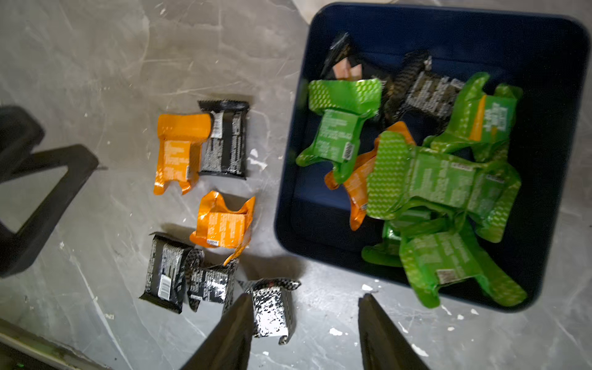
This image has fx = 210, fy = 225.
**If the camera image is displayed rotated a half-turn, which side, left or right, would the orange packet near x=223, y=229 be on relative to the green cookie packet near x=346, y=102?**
right

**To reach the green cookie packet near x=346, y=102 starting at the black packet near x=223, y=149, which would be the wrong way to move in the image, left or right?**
left

